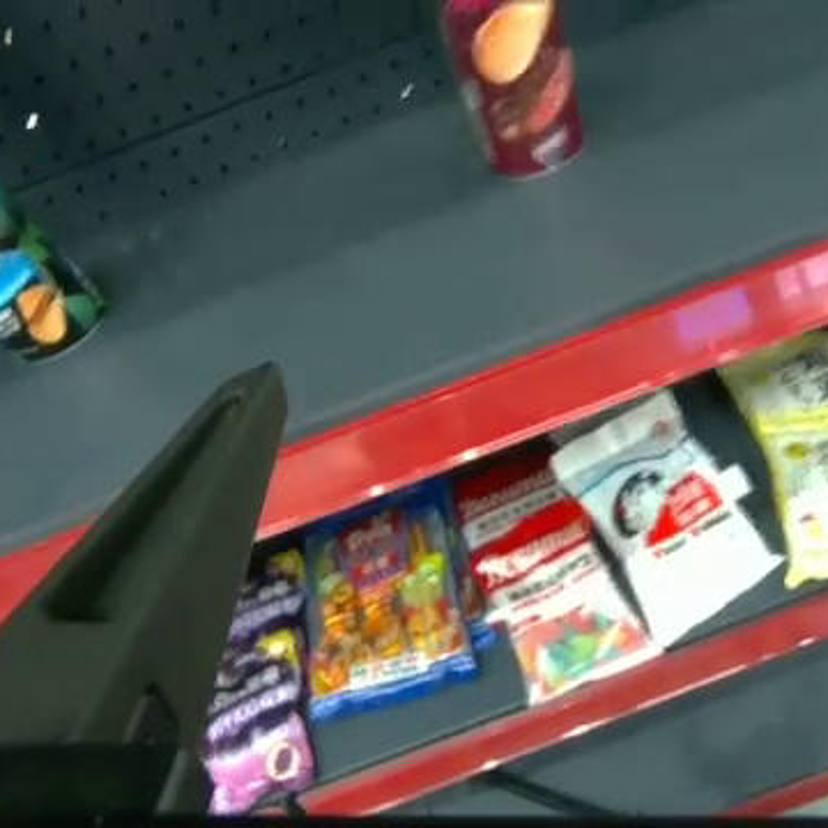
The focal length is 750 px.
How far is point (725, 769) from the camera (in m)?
0.968
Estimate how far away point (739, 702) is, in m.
1.008
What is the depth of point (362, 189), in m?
0.509
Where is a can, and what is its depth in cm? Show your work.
Position in the image: (539, 104)
Edge pixels: (464, 96), (574, 63)
Size in the image = √((574 - 464)² + (96 - 63)²) = 115 px
Real size ≈ 6.6 cm
Distance = focal length · real size / size in the image = 750 · 6.6 / 115 = 43.0 cm
